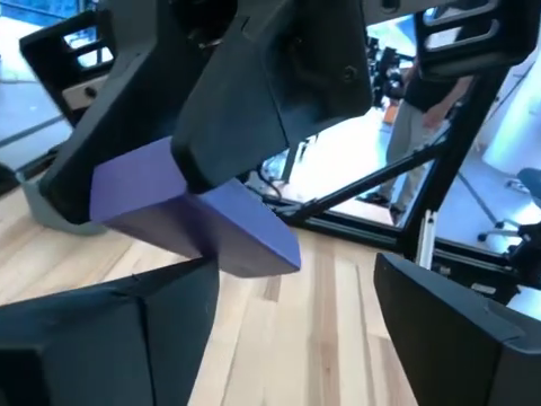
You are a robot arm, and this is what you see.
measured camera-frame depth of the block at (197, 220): 9.1 centimeters
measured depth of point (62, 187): 9.0 centimeters
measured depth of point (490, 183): 386.6 centimeters
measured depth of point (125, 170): 8.6 centimeters
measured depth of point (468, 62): 13.0 centimeters
